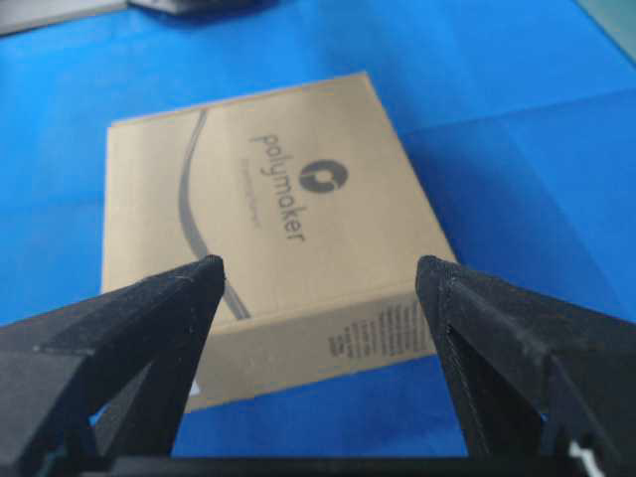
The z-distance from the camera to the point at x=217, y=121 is 48.6 cm.
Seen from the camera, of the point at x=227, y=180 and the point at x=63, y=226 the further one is the point at x=63, y=226.
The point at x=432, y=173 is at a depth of 52.2 cm.
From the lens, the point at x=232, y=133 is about 47.5 cm away.
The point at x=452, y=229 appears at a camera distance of 48.0 cm.
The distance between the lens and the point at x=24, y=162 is 59.0 cm.
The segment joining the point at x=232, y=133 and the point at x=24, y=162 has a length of 23.5 cm.
